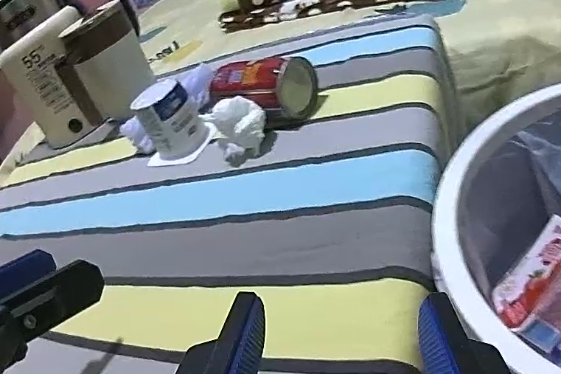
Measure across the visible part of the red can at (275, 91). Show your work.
Physical size ≈ 9.2 cm
Edges: (210, 91), (318, 91)
Size in the image = 318 - 210 = 108 px
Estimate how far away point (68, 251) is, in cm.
33.3
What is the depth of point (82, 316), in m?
0.266
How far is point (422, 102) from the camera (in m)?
0.331
